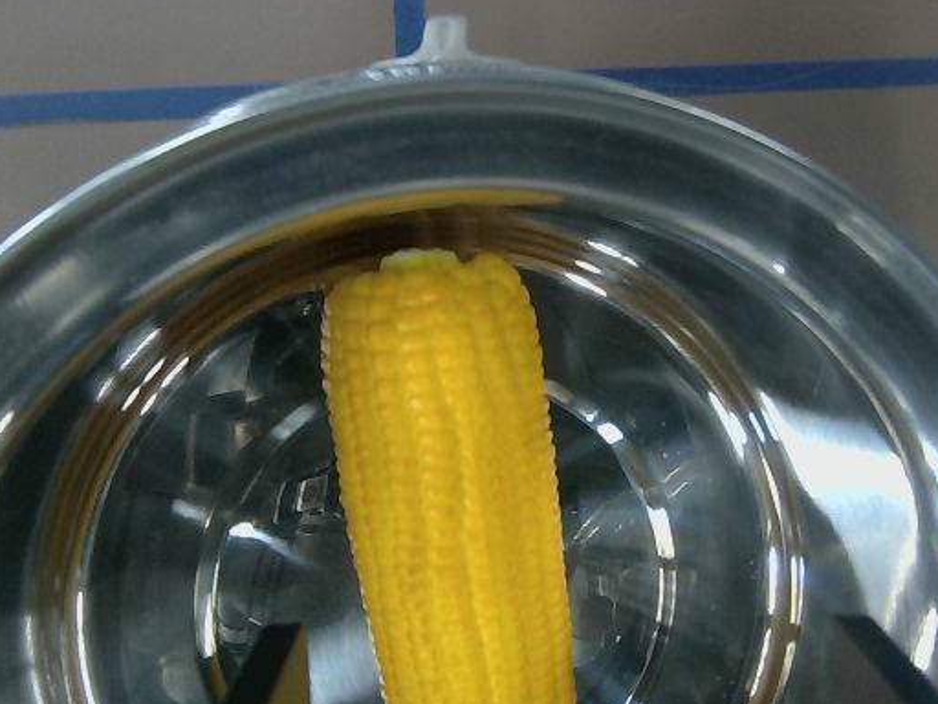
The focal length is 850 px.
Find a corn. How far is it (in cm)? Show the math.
Location: (438, 406)
Edge pixels: (348, 527), (557, 502)
Span in pixels = √((557 − 348)² + (527 − 502)²) = 210 px
Actual span ≈ 4.8 cm
Distance = focal length × actual span / span in pixels = 850 × 4.8 / 210 = 19.4 cm
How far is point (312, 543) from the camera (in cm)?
23.6
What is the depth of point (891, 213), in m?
0.304
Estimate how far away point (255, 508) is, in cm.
23.0
